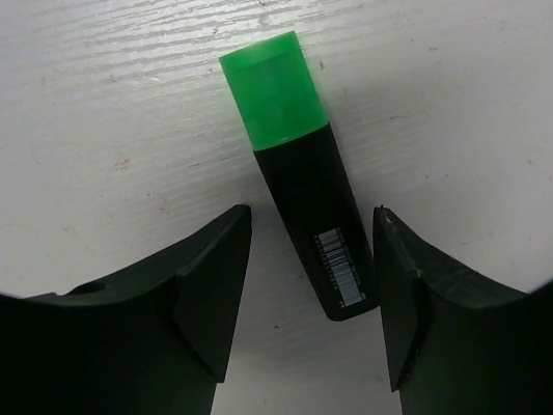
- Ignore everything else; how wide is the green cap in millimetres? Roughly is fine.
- 25 millimeters.
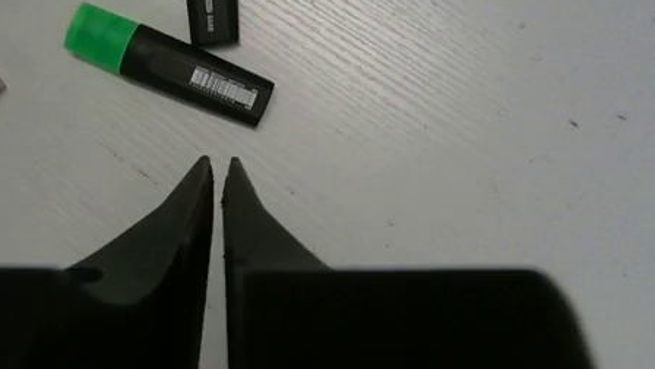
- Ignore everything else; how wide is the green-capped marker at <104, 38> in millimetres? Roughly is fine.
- 25 millimeters.
